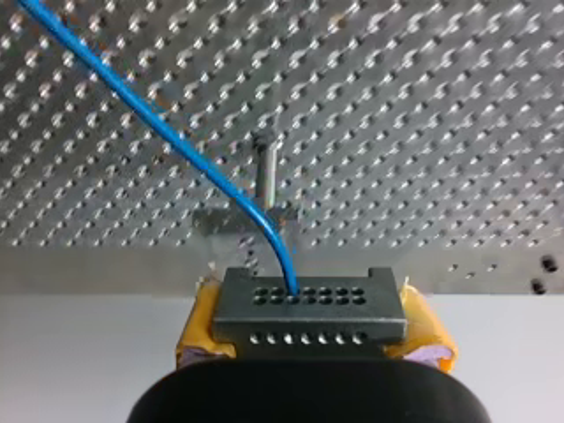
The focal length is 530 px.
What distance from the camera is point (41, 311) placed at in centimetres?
64.2

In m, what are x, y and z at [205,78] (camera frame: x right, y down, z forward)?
(-0.042, -0.074, 0.299)

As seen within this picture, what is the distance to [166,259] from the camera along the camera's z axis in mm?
414

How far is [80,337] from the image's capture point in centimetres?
66.7

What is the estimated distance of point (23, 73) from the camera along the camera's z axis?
30.2 cm

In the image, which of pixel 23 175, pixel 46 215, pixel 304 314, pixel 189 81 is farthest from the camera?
pixel 46 215

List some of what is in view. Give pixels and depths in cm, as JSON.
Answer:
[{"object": "table", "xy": [474, 115], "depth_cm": 31.1}, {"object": "post", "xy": [263, 171], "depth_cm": 31.2}, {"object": "connector", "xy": [309, 305], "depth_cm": 11.7}]

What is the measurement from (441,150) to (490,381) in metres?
0.45

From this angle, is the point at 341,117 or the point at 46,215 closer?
the point at 341,117

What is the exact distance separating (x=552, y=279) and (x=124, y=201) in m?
0.34

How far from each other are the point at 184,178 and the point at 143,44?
9.5cm

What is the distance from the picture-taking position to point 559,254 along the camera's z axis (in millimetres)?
398

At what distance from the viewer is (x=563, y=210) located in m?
0.36

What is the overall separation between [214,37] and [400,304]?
0.21 m

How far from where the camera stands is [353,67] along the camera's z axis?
0.29 m

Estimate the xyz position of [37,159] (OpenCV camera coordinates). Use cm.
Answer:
(-15.4, -3.3, 34.3)

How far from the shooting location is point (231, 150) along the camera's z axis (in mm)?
333

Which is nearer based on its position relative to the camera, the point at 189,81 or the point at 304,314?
the point at 304,314
